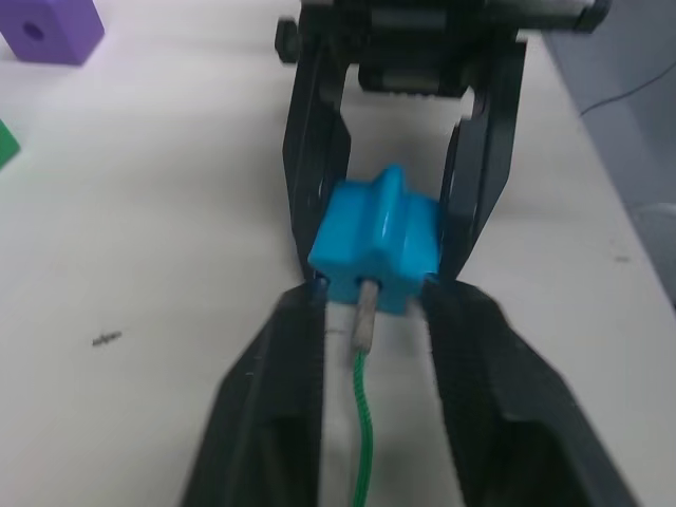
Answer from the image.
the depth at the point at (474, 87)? 12.1 cm
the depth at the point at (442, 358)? 7.9 cm
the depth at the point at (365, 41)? 11.8 cm
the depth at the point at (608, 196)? 14.9 cm
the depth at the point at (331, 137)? 11.6 cm
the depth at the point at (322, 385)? 8.1 cm
